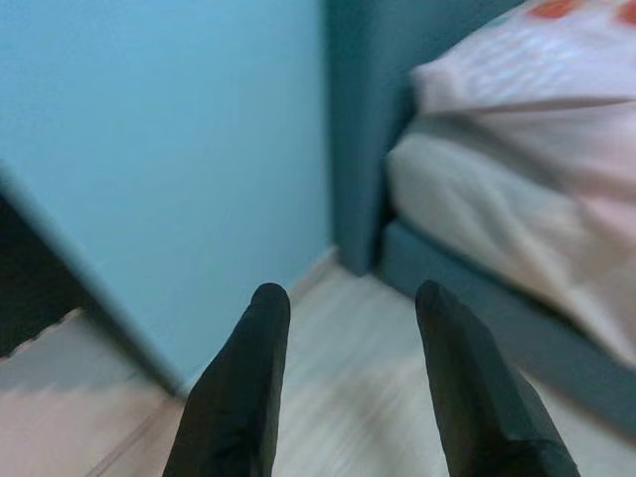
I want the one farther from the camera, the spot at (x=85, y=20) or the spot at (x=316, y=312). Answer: The spot at (x=316, y=312)
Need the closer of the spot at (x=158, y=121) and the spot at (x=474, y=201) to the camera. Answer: The spot at (x=158, y=121)
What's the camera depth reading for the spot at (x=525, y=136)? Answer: 19.5 in
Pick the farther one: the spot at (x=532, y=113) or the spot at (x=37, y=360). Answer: The spot at (x=37, y=360)
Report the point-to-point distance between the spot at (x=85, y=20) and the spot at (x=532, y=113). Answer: 18.4 in
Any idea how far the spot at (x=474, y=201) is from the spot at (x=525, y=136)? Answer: 4.5 in
